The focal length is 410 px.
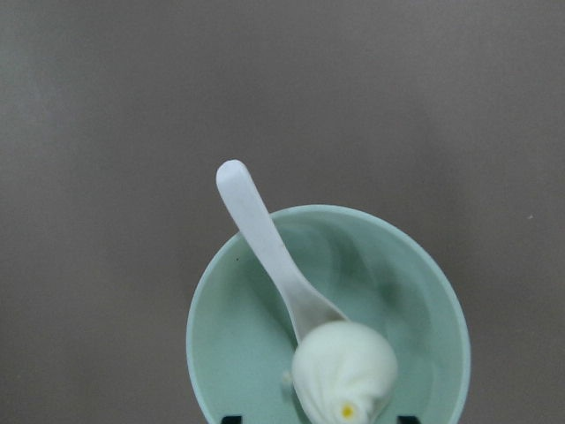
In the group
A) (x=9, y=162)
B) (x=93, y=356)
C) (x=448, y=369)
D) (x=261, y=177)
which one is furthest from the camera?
(x=9, y=162)

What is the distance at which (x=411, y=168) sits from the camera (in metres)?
0.235

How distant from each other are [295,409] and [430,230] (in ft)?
0.413

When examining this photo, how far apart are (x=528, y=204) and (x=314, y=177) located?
0.118 metres

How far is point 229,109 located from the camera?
26.3 cm

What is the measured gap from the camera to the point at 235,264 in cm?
22.2

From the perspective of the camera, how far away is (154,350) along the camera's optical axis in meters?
0.268

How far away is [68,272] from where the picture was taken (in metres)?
0.286

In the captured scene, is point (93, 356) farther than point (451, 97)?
Yes

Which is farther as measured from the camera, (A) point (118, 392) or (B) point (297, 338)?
(A) point (118, 392)

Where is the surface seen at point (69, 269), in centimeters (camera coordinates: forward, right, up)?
(28.6, -15.0, -4.2)

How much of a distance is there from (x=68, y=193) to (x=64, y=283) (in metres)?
0.063

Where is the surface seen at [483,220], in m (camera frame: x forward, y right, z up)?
(0.225, 0.111, -0.005)

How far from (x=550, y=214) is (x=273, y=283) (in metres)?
0.155

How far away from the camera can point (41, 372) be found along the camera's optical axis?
0.941 ft

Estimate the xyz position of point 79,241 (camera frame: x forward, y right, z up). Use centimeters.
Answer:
(28.5, -14.2, -2.2)

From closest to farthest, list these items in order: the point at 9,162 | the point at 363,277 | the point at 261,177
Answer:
the point at 363,277 < the point at 261,177 < the point at 9,162

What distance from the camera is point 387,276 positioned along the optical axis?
0.218 meters

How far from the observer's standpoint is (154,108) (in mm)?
276

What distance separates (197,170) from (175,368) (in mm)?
129

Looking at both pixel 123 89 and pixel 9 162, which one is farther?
pixel 9 162

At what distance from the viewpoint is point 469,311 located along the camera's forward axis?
226 millimetres
